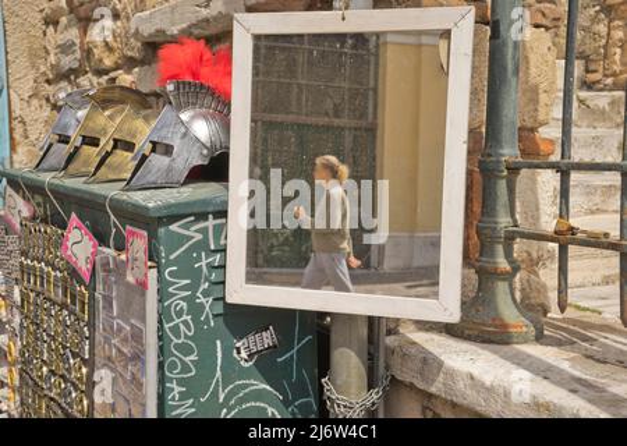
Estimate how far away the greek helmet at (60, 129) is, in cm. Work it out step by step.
Endpoints: (82, 88), (46, 171)
Actual size: about 39.7 cm
Size in pixels = sqrt((82 - 46)^2 + (171 - 88)^2) = 90 px
Focal length: about 750 px
Distance = focal length * actual size / size in pixels = 750 * 39.7 / 90 = 330.8 cm
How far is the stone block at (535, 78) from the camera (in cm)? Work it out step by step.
Endpoints: (537, 28), (537, 128)
Actual size: about 33.8 cm
Size in pixels = 128 - 28 = 100 px
Distance = focal length * actual size / size in pixels = 750 * 33.8 / 100 = 253.5 cm
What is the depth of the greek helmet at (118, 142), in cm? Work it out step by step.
Endpoints: (155, 109), (86, 182)
Actual size: about 35.7 cm
Size in pixels = sqrt((155 - 86)^2 + (182 - 109)^2) = 100 px
Distance = focal length * actual size / size in pixels = 750 * 35.7 / 100 = 267.8 cm
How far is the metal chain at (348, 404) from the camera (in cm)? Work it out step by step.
Endpoints: (320, 382), (390, 379)
Actual size: about 21.8 cm
Size in pixels = sqrt((390 - 320)^2 + (382 - 379)^2) = 70 px
Distance = focal length * actual size / size in pixels = 750 * 21.8 / 70 = 233.6 cm
